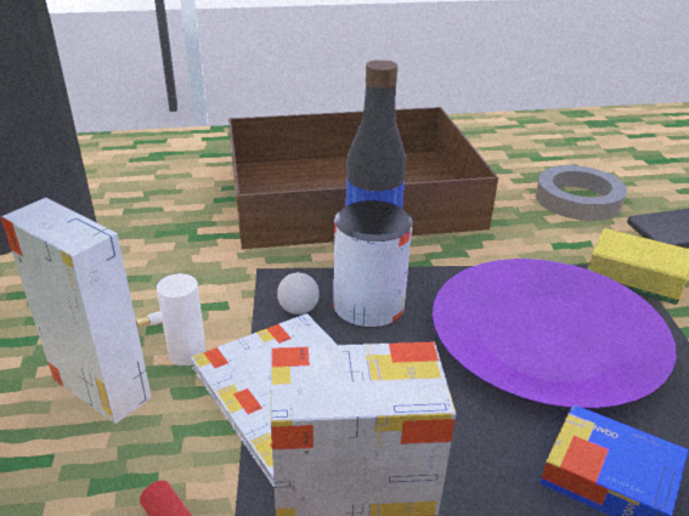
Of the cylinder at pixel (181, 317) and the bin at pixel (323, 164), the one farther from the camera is the bin.
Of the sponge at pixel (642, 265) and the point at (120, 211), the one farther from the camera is the point at (120, 211).
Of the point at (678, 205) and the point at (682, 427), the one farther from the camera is the point at (678, 205).
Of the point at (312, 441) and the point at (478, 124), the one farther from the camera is the point at (478, 124).
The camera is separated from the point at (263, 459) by 20 in.
